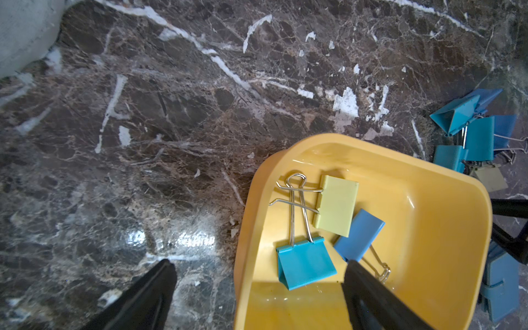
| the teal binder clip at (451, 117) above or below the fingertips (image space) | above |
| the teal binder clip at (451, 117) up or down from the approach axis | up |
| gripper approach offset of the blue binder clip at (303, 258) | 5.5 centimeters |
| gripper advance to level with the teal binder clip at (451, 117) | 15.7 centimeters |
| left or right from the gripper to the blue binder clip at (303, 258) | right |
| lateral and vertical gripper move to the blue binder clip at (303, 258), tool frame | right 4.1 centimeters; down 6.5 centimeters |
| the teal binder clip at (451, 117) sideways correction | right 22.9 centimeters |
